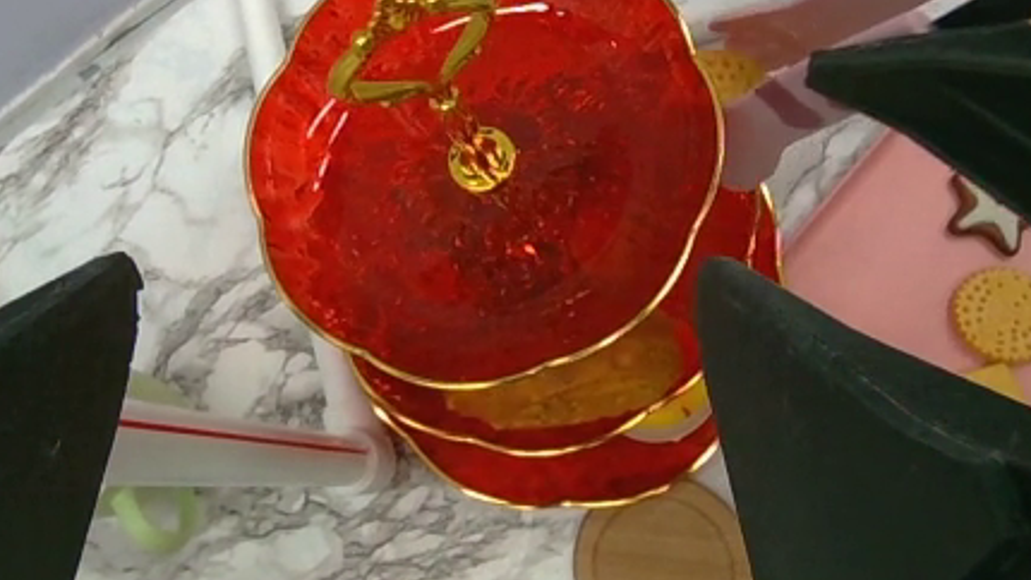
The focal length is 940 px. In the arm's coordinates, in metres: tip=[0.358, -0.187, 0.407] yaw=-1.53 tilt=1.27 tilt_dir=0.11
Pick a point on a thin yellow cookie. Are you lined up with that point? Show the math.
Thin yellow cookie: pixel (1005, 312)
Spot straight below the gripper: (576, 438)
Gap right in the image ≈ 0.208 m
Gap up in the image ≈ 0.067 m
Image right, in the arm's axes = (cos(yaw), sin(yaw)) = (cos(-1.53), sin(-1.53)) = (0.041, -0.999)
Image up, in the arm's axes = (-sin(yaw), cos(yaw)) = (0.999, 0.041)
Move = gap right * image right + gap up * image up = 0.208 * (0.041, -0.999) + 0.067 * (0.999, 0.041) = (0.075, -0.205) m
Goal = tip + move = (0.358, -0.187) + (0.075, -0.205) = (0.433, -0.392) m
Length of the move = sqrt(0.075^2 + (-0.205)^2) = 0.218 m
Lined up (within 0.02 m)? 0.218 >= 0.02, so no
